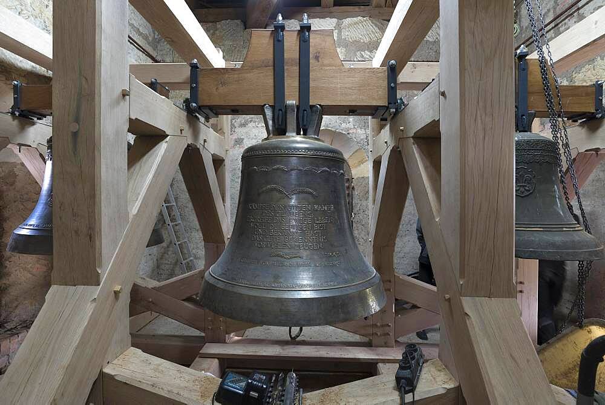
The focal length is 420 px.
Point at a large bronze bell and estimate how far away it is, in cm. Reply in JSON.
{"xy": [293, 243], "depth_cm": 180.8}
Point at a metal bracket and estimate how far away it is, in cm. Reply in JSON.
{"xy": [304, 74], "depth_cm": 224.0}
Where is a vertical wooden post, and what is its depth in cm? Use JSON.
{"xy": [386, 238], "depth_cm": 341.5}
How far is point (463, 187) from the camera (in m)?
1.70
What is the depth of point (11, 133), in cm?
293.6
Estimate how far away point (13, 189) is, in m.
4.11
